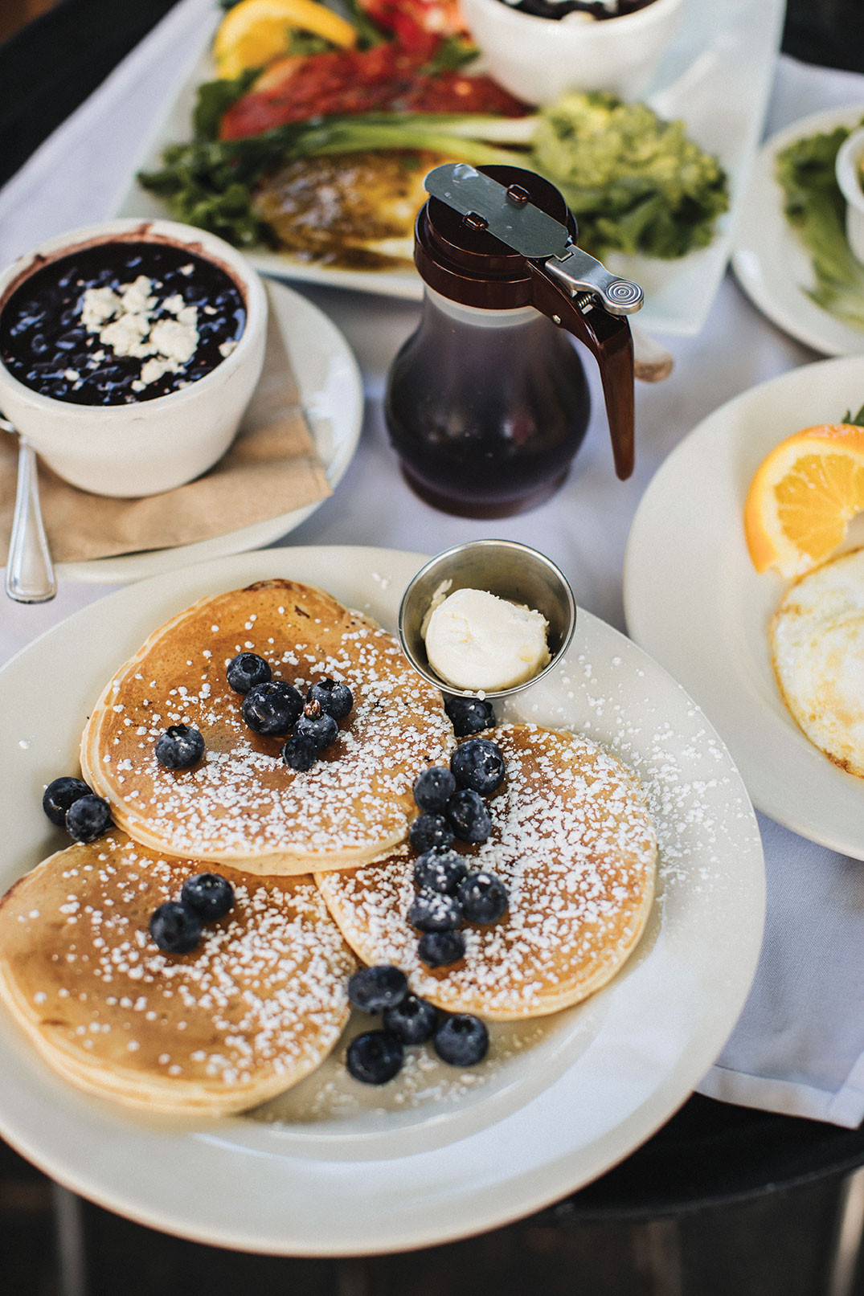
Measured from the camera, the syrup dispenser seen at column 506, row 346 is 49.6cm away.
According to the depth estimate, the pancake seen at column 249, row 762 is 46.3cm from the camera.
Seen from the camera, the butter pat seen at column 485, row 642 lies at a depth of 47.4cm.
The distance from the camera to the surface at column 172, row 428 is 51.0cm.
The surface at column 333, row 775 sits 45.8cm from the camera.
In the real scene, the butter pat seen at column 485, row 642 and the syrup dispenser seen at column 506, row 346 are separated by 10.9cm, point to point.
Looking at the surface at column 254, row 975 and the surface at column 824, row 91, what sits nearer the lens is the surface at column 254, row 975.
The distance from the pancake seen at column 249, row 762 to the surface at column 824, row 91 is 47.6cm.
